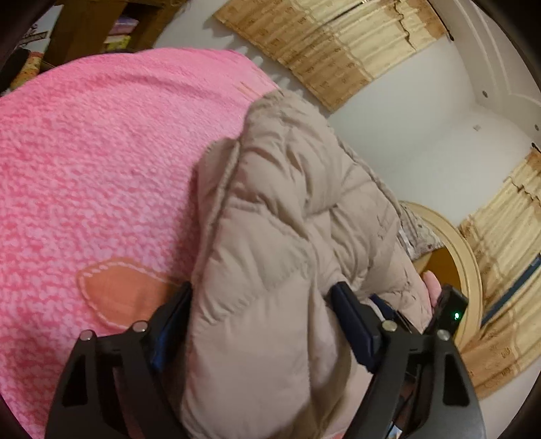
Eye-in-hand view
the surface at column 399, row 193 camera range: 1778 mm.
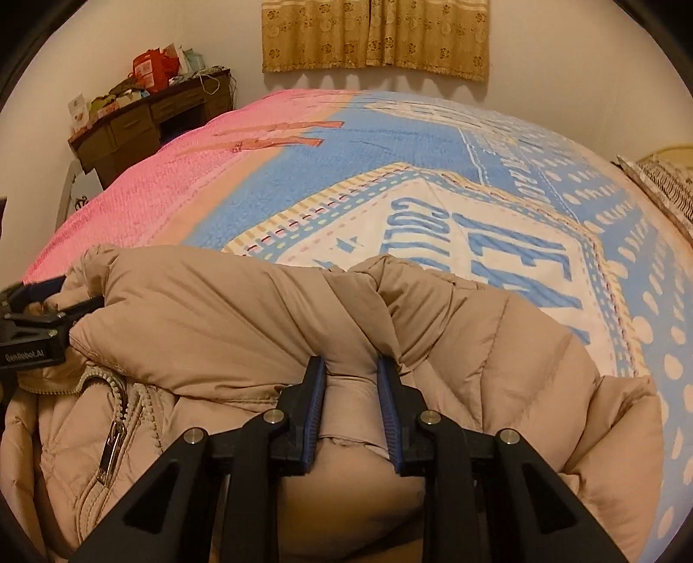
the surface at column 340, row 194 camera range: 220 mm.
